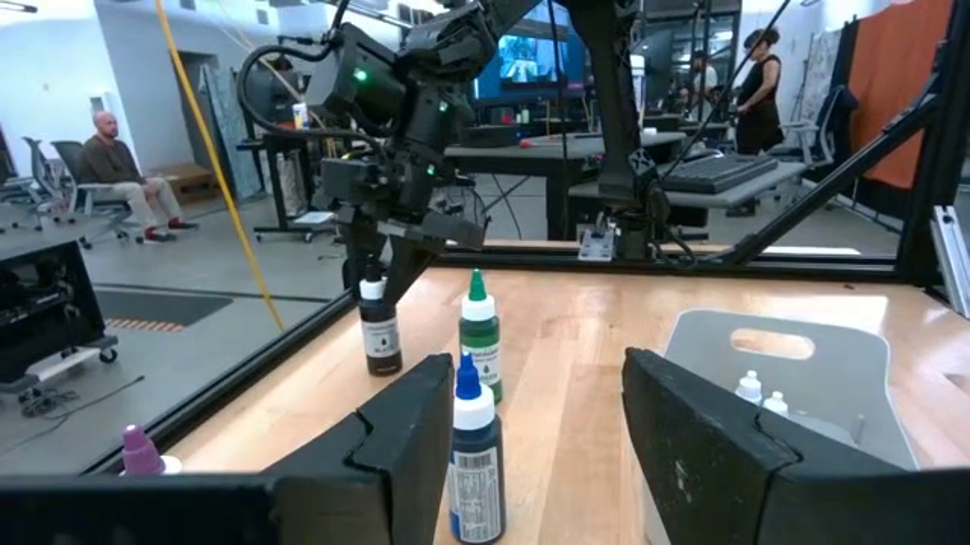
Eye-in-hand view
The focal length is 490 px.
Taking the pink cap at (140,453) as reference, the green bottle at (479,318) appears on the right side in the photo.
In camera directions, the pink cap at (140,453) must be moved to the blue bottle at (476,468) by 15.3 centimeters right, 2.7 centimeters down and 5.4 centimeters forward.
the green bottle at (479,318) is the destination; in depth from the camera, the pink cap at (140,453) goes farther
Sliding the pink cap at (140,453) over to the green bottle at (479,318) would move it in the image in this vertical direction: up.
